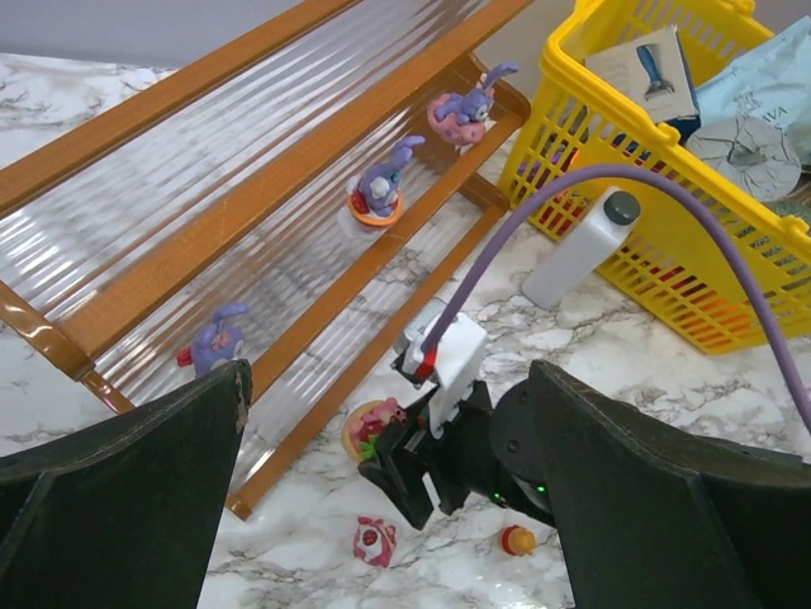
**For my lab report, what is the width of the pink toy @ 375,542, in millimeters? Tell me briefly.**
About 38mm across.

